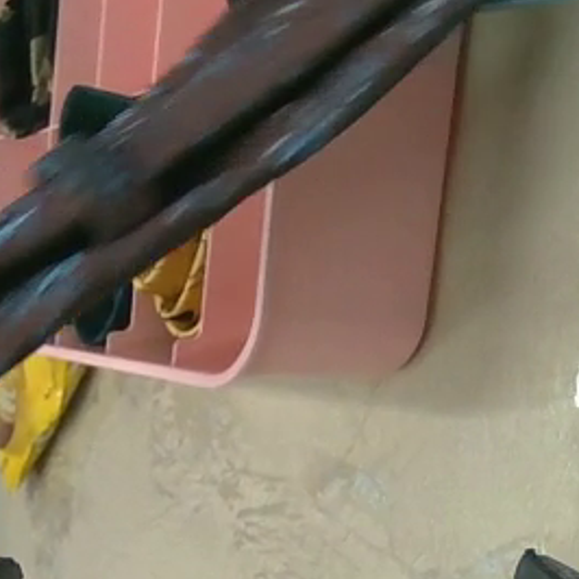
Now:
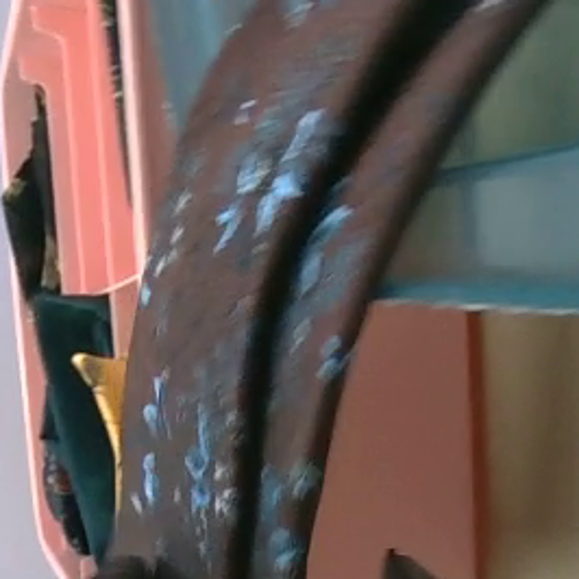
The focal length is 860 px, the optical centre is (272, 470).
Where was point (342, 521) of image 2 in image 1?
[365, 249]
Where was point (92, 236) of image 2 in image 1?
[118, 56]
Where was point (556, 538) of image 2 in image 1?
[492, 286]
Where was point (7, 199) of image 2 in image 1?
out of view
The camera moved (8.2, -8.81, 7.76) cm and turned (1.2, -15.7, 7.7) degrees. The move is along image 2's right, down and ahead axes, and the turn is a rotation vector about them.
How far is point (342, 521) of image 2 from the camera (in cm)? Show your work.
Match in image 1: (365, 249)
Lens distortion: small
Corrected for the turn = (365, 249) rotated by (-1.2, 15.7, -7.7) degrees = (583, 227)
Parallax in y = 227 − 521 = -294 px
Pixels from centre = 227 − 470 = -243 px
Depth = (focal length × move down − pixels from centre × move ahead) ÷ parallax = (860 × (-8.81) − (-243) × 7.76) ÷ (-294) = (-7576.6 − (-1885.68)) ÷ (-294) = -5690.92 ÷ (-294) = 19.4 cm
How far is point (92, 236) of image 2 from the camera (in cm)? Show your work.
Match in image 1: (118, 56)
Lens distortion: small
Corrected for the turn = (118, 56) rotated by (-1.2, 15.7, -7.7) degrees = (304, 94)
Parallax in x = 304 − 92 = 212 px
Pixels from centre = 304 − 272 = 32 px
Depth = (focal length × move right − pixels from centre × move ahead) ÷ parallax = (860 × 8.2 − 32 × 7.76) ÷ 212 = (7052 − 248.32) ÷ 212 = 6803.68 ÷ 212 = 32.1 cm
